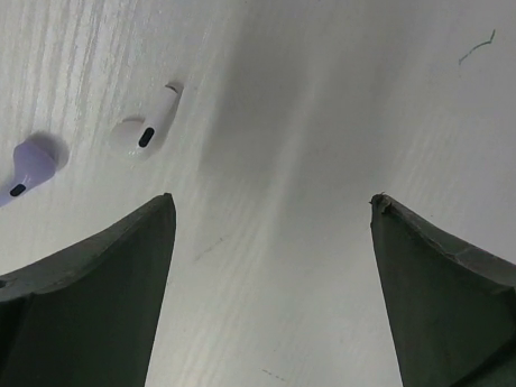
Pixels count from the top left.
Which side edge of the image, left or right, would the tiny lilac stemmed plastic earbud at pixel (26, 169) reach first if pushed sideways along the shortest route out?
Left

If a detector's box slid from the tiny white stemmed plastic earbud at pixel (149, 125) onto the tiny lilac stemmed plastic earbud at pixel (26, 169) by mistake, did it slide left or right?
Left

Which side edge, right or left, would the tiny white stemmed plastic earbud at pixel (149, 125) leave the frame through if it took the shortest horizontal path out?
Left

